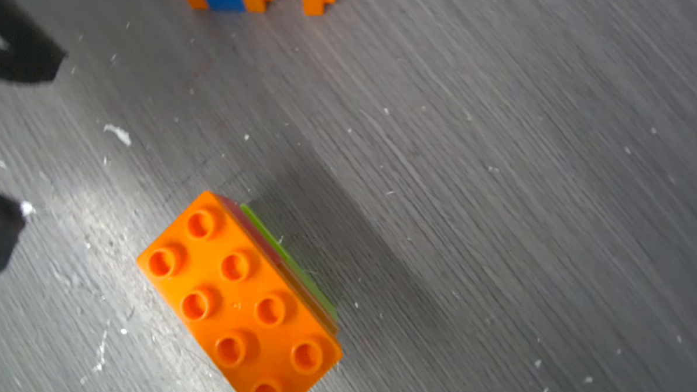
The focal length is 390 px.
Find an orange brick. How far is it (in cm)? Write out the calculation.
Pixel: (252, 317)
Endpoints: (175, 220), (309, 388)
Apparent size = √((309 - 175)² + (388 - 220)²) = 215 px
True size ≈ 5.6 cm
Depth = focal length × true size / apparent size = 390 × 5.6 / 215 = 10.2 cm
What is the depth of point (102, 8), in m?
0.210
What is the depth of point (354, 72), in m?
0.190
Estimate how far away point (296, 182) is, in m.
0.188
